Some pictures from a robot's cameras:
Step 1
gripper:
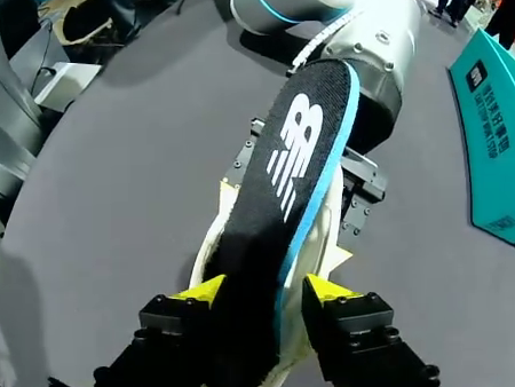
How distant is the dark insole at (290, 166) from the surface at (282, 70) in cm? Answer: 26.0 cm
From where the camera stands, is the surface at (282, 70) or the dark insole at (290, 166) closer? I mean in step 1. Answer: The dark insole at (290, 166)
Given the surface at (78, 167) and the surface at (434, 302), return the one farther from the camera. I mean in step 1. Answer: The surface at (78, 167)
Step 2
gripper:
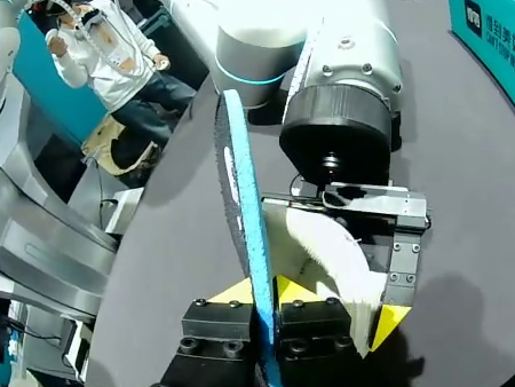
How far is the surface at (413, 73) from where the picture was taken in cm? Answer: 27.3 cm
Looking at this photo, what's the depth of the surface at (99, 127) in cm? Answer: 182.1 cm
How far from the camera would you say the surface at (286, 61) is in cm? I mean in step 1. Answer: 31.8 cm
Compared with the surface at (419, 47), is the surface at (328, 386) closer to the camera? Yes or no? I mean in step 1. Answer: Yes
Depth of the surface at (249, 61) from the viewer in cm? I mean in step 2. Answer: 24.1 cm
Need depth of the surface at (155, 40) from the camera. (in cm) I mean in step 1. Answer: 33.6 cm
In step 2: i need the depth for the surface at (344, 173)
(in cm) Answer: 15.1 cm
